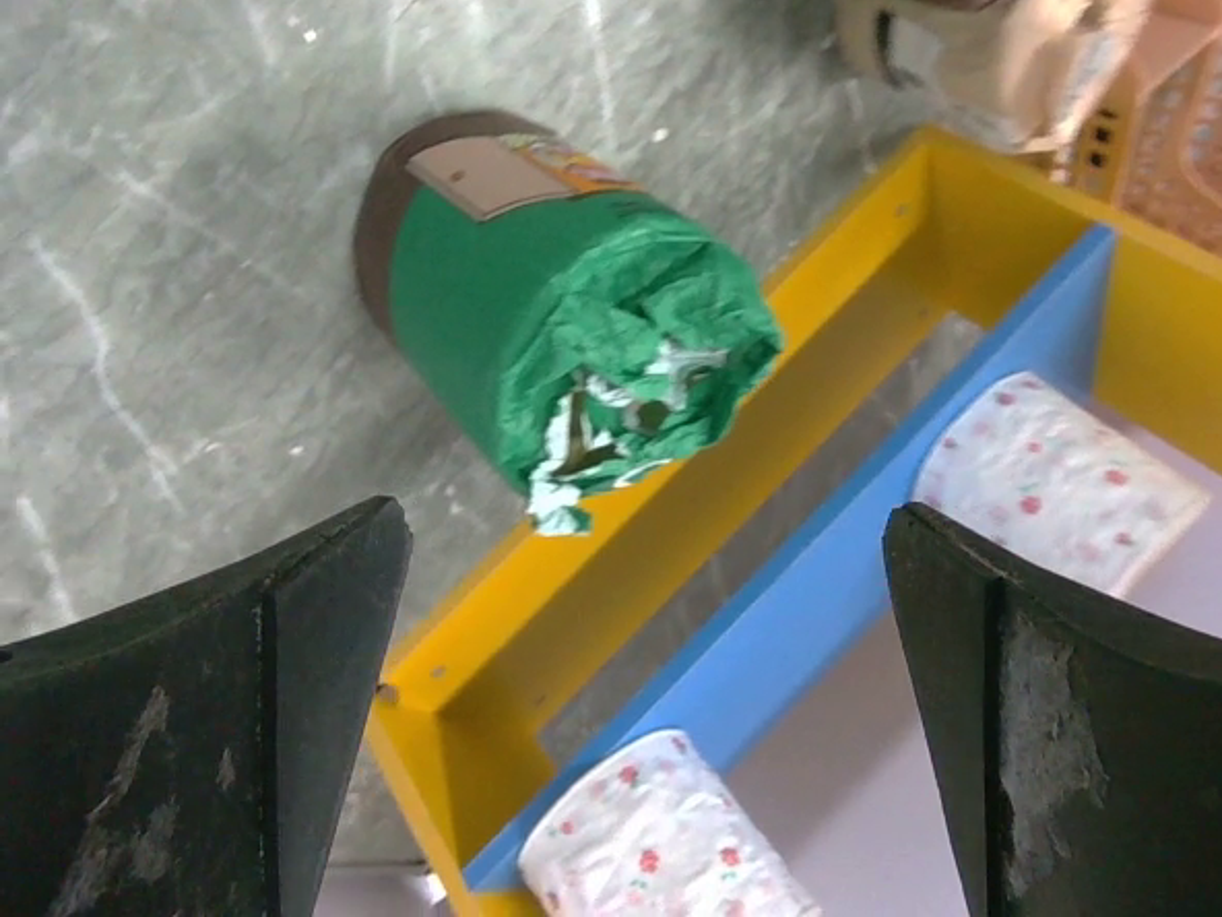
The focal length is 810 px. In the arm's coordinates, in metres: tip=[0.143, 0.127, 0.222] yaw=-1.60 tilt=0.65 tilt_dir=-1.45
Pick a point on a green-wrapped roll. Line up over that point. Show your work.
Green-wrapped roll: pixel (593, 337)
Going straight down, the gripper lands at: (281, 93)
Error right in the picture ≈ 0.042 m
Error up in the picture ≈ -0.045 m
Picture right, in the arm's axes = (cos(yaw), sin(yaw)) = (cos(-1.60), sin(-1.60)) = (-0.029, -1.000)
Picture up, in the arm's axes = (-sin(yaw), cos(yaw)) = (1.000, -0.029)
Move = error right · picture right + error up · picture up = 0.042 · (-0.029, -1.000) + (-0.045) · (1.000, -0.029) = (-0.046, -0.041) m
New position = tip + move = (0.143, 0.127) + (-0.046, -0.041) = (0.097, 0.086) m
Distance to move = √((-0.046)² + (-0.041)²) = 0.062 m
Lined up before the move (within 0.02 m)? 0.062 ≥ 0.02, so no
